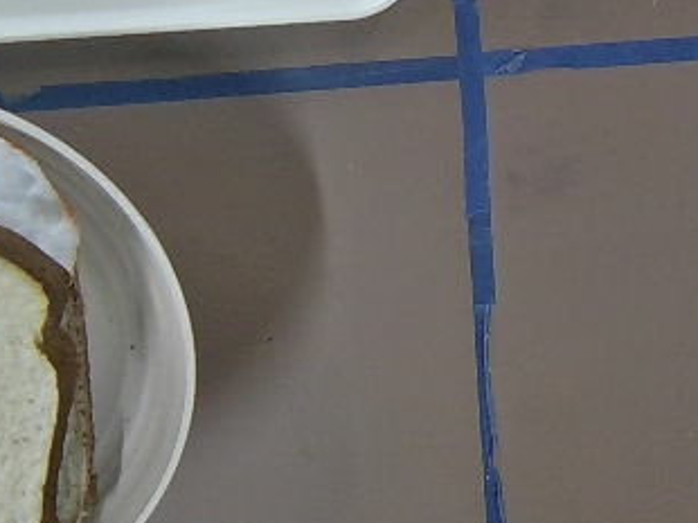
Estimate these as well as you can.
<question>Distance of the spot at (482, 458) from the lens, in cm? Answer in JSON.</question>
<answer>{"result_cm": 46}</answer>
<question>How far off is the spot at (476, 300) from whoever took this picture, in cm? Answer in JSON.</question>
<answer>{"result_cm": 45}</answer>
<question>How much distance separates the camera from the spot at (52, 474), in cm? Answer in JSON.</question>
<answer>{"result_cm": 40}</answer>
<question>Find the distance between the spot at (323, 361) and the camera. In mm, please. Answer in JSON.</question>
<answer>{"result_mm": 457}</answer>
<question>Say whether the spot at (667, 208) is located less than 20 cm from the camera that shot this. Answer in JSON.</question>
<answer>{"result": false}</answer>
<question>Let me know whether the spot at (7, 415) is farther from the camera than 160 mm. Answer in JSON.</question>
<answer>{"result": true}</answer>
